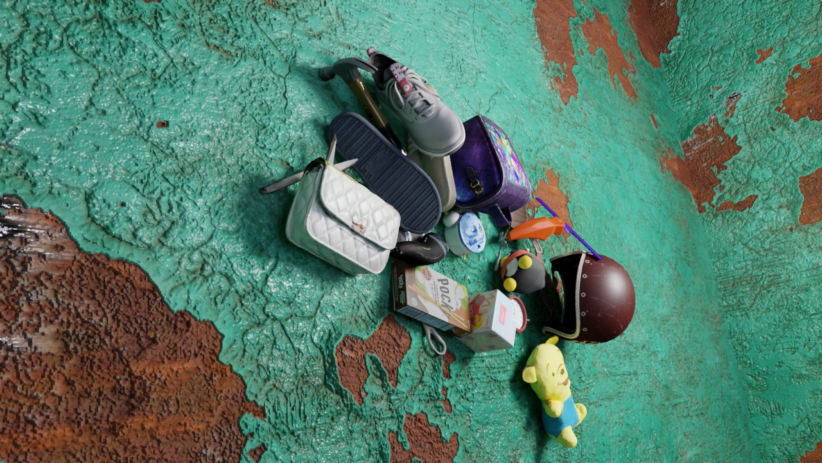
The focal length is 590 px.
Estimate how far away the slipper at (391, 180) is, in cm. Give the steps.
Edge pixels: (339, 114), (436, 226)
Real span parallel to the image plane ≈ 27.0 cm
Span in the image = √((436 − 339)² + (226 − 114)²) = 148 px
Distance from the camera = focal length × real span / span in the image = 590 × 27.0 / 148 = 107.6 cm
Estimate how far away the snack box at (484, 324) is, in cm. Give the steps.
Edge pixels: (487, 291), (487, 351)
Real span parallel to the image plane ≈ 12.1 cm
Span in the image = 351 − 291 = 60 px
Distance from the camera = focal length × real span / span in the image = 590 × 12.1 / 60 = 119.0 cm
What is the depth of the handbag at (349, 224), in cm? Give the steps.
Edge pixels: (296, 191), (395, 245)
Real span parallel to the image plane ≈ 18.3 cm
Span in the image = √((395 − 296)² + (245 − 191)²) = 113 px
Distance from the camera = focal length × real span / span in the image = 590 × 18.3 / 113 = 95.5 cm
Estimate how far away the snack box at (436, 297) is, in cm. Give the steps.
Edge pixels: (391, 280), (469, 313)
Real span parallel to the image plane ≈ 16.0 cm
Span in the image = √((469 − 391)² + (313 − 280)²) = 85 px
Distance from the camera = focal length × real span / span in the image = 590 × 16.0 / 85 = 111.1 cm
